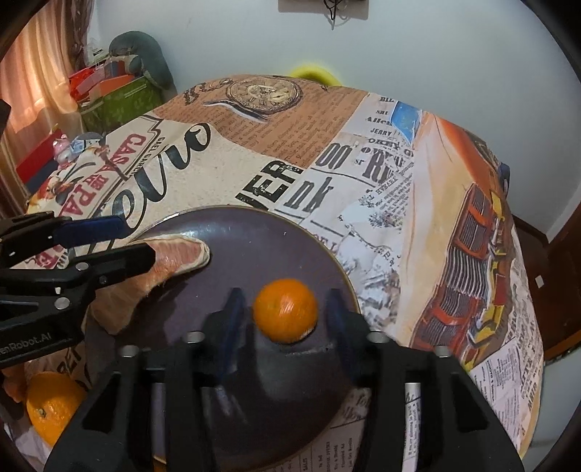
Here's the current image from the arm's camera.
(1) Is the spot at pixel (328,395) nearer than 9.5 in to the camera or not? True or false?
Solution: true
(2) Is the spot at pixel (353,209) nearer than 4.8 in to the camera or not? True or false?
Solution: false
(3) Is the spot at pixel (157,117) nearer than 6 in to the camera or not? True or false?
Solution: false
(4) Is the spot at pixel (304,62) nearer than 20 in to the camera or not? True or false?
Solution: false
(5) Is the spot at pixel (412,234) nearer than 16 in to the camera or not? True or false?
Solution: true
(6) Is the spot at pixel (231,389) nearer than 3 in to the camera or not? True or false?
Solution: false
